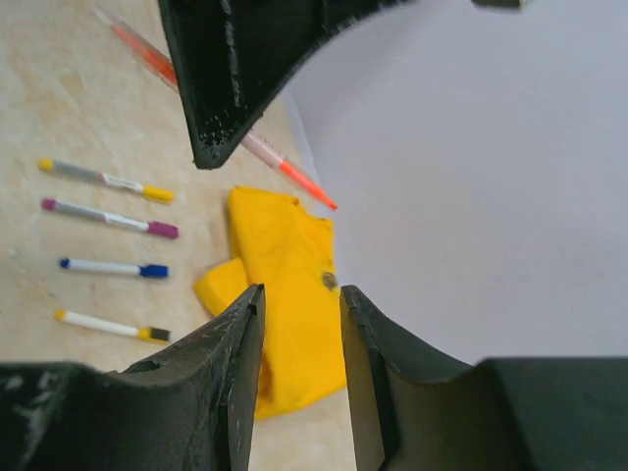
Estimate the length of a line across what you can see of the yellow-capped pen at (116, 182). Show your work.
True span ≈ 13.8 cm
Edge pixels: (38, 162), (173, 198)
Span in the image = sqrt((173 - 38)^2 + (198 - 162)^2) = 140 px
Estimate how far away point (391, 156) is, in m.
0.746
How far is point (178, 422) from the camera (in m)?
0.054
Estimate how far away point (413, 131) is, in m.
0.724
